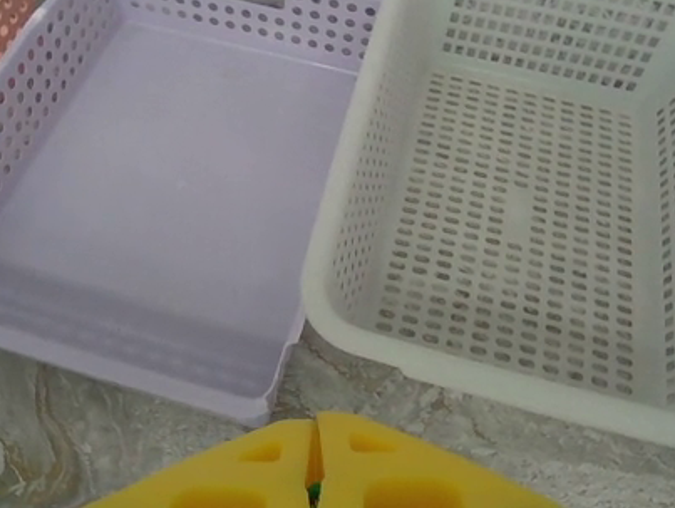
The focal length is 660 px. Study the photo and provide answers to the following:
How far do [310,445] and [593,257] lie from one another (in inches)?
17.43

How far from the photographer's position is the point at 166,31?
1.848 feet

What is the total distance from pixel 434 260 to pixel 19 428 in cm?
29.2

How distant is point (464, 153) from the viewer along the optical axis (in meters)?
0.52

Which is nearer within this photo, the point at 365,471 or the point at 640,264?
the point at 365,471

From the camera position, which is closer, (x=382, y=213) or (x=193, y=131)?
(x=382, y=213)

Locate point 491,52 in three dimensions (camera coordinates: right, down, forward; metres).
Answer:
(0.130, -0.171, 0.548)

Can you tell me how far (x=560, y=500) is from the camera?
40.7 cm

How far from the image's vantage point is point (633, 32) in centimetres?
51.4

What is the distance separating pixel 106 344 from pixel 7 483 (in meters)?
0.10

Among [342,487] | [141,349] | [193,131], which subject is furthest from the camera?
[193,131]

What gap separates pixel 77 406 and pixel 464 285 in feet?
0.88

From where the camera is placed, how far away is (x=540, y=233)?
48.8 centimetres

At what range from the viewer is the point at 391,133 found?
0.48m

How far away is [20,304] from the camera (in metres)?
0.43

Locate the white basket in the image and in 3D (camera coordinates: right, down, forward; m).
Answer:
[571,183], at (0.181, -0.055, 0.513)

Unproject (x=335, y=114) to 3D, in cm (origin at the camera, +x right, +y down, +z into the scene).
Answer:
(-0.2, -11.5, 53.2)

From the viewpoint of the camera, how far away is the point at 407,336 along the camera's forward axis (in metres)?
0.45
